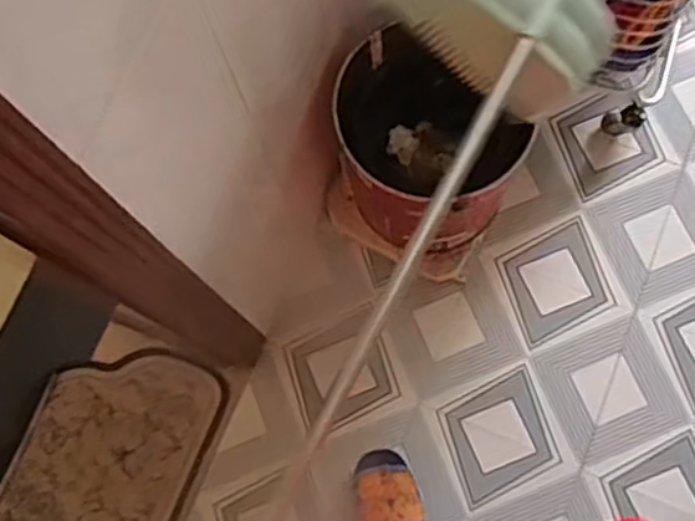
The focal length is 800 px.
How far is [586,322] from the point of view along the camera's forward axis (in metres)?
1.472

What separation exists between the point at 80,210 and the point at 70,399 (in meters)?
0.935

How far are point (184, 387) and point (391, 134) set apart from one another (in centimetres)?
59.5

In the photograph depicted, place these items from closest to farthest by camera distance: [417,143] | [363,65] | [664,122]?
1. [363,65]
2. [417,143]
3. [664,122]

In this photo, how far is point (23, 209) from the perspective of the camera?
597 mm

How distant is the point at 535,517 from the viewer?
1.382 m

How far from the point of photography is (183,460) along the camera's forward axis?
1.450 meters

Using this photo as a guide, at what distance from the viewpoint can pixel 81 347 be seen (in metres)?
1.508

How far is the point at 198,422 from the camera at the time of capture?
146.7cm

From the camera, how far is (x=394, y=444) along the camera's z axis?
1409 millimetres

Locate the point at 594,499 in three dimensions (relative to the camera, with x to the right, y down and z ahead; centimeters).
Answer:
(42.8, 41.3, 138.7)

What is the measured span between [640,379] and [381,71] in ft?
2.354

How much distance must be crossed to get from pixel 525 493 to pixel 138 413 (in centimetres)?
71.0

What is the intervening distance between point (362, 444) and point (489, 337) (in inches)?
11.86

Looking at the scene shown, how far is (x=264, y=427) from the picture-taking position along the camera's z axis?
1.440 m

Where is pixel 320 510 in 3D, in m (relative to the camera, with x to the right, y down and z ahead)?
(-0.048, 0.437, 1.406)

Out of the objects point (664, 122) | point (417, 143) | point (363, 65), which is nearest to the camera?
point (363, 65)

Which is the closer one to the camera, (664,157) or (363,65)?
(363,65)

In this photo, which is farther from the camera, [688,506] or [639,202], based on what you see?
[639,202]

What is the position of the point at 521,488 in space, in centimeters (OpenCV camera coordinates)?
(30.4, 39.7, 139.9)

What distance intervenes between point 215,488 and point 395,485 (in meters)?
0.331

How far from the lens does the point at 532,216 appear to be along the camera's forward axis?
4.968 ft

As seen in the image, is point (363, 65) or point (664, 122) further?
point (664, 122)
